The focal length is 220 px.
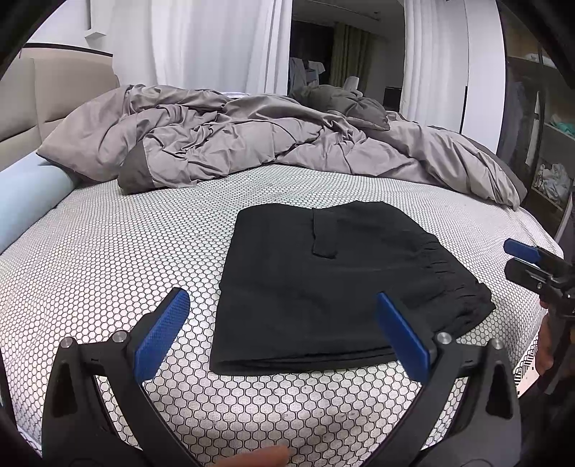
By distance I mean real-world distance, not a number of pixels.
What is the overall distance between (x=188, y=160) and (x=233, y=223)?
31.2 centimetres

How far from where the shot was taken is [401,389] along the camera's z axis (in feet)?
0.53

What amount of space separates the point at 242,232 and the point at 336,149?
552 millimetres

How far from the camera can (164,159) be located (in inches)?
22.08

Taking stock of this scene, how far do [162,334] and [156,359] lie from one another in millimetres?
12

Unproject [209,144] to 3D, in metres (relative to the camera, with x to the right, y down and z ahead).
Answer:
(-0.234, -0.270, 0.662)

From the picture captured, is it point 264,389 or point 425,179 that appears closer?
point 264,389

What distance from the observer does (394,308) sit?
0.288 ft

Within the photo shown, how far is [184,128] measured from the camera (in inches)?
26.77

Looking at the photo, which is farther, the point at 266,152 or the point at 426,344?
the point at 266,152

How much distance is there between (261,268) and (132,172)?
522mm

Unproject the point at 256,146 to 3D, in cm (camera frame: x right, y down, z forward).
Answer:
(-7.9, -26.0, 67.7)

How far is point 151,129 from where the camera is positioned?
2.074 ft

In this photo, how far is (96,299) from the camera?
21.7cm

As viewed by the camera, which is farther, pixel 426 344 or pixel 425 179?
pixel 425 179

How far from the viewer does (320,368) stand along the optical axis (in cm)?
18.1

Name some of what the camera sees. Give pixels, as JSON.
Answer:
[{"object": "folded black pants", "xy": [334, 287]}, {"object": "bed", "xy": [108, 258]}]

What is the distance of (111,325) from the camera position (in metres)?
0.19
